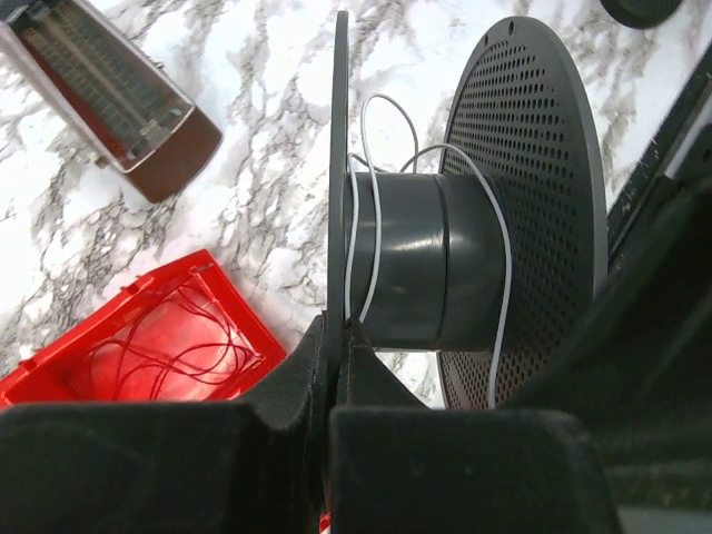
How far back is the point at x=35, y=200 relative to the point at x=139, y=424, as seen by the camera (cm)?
35.6cm
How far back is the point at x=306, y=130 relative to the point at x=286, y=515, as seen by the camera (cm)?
37.0cm
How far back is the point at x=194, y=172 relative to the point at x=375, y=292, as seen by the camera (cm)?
25.0cm
